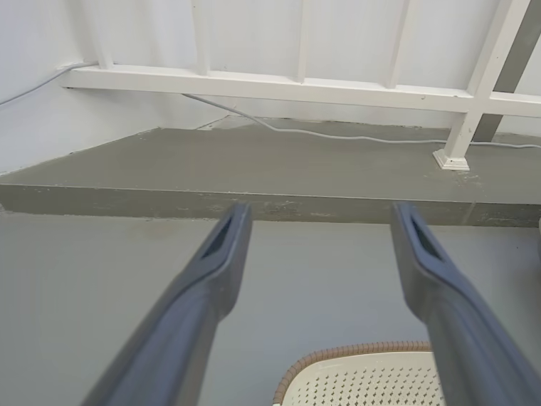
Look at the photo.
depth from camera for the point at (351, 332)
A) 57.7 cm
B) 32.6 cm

A) 57.7 cm

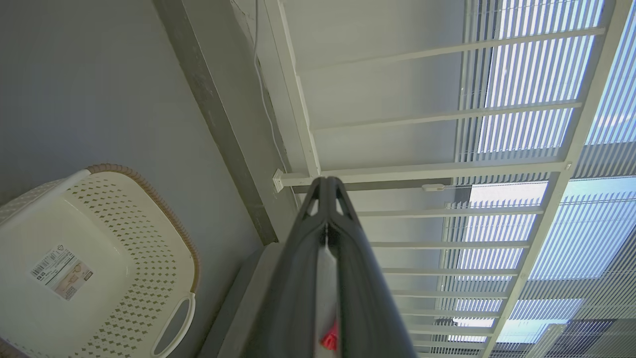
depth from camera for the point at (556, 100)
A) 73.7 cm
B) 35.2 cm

A) 73.7 cm

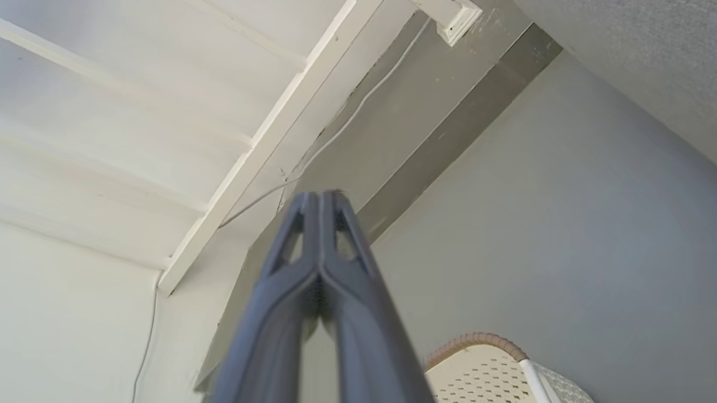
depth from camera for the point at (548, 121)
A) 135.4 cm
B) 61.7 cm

B) 61.7 cm

